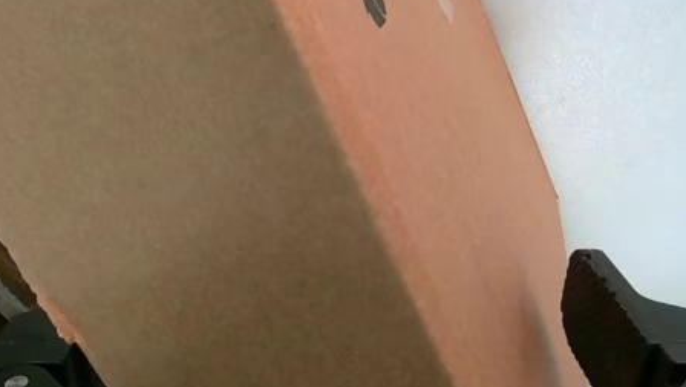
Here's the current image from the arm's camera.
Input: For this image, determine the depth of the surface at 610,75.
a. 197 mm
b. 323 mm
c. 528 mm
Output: b. 323 mm
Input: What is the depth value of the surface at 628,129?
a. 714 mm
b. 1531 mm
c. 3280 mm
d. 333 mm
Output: d. 333 mm
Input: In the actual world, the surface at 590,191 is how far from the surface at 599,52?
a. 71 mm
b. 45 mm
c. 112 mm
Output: a. 71 mm
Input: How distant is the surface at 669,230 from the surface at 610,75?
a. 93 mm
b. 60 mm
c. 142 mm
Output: a. 93 mm
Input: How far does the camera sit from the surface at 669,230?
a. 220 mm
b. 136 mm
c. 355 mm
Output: c. 355 mm
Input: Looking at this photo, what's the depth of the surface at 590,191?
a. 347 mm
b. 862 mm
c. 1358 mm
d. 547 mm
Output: a. 347 mm
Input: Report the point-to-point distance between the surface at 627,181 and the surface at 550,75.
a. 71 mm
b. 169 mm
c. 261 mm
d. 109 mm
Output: a. 71 mm
